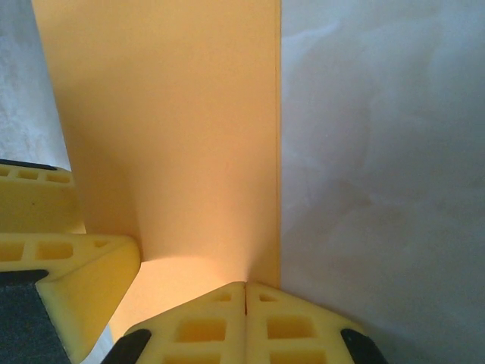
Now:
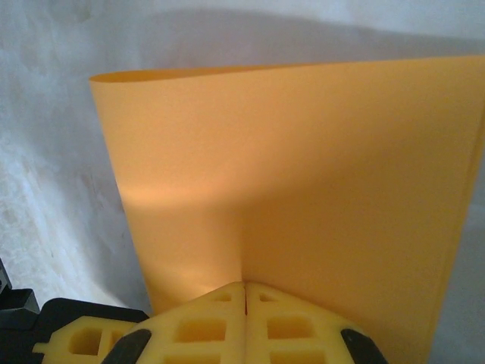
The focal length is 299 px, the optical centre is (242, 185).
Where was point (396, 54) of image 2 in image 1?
out of view
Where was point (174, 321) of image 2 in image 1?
on the gripper
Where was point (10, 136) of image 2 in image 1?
[14, 118]
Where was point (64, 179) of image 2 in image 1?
[53, 142]
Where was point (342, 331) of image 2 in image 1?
on the gripper
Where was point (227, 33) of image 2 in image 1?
out of view
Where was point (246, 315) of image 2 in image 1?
on the gripper
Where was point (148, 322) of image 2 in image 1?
on the gripper
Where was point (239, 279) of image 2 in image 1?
moved
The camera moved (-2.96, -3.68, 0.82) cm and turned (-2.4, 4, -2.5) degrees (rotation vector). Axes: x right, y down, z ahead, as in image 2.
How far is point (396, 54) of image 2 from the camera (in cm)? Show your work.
Match in image 1: out of view, so can't triangulate
Estimated depth ≈ 5.3 cm
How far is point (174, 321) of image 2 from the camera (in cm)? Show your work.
Match in image 1: it moves with the camera, so can't triangulate
Estimated depth ≈ 6.7 cm
